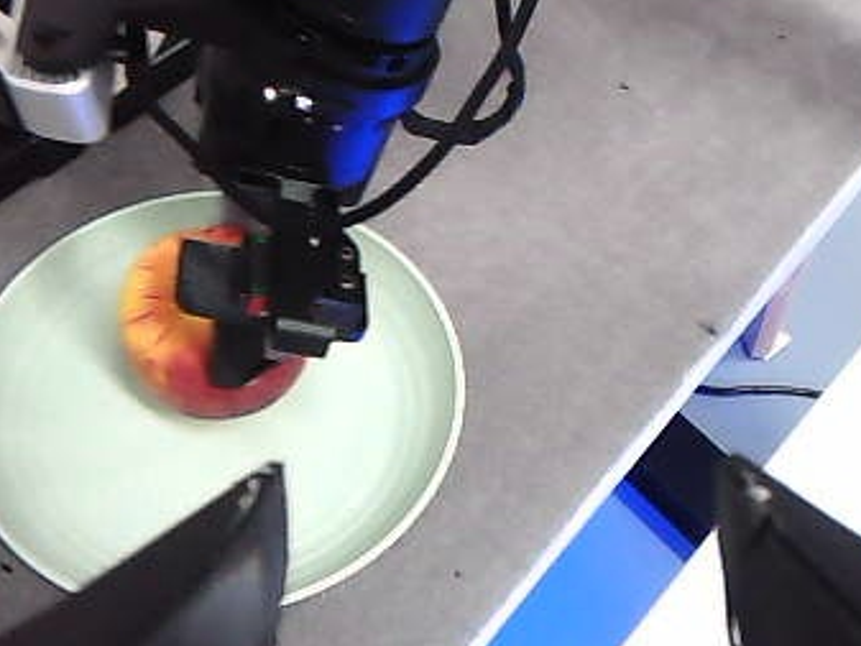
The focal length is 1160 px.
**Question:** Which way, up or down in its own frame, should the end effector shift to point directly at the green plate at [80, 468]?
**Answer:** down

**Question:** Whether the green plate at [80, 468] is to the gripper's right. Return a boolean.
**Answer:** false

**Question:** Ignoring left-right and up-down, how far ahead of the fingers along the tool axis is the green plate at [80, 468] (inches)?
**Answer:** 11.6 inches

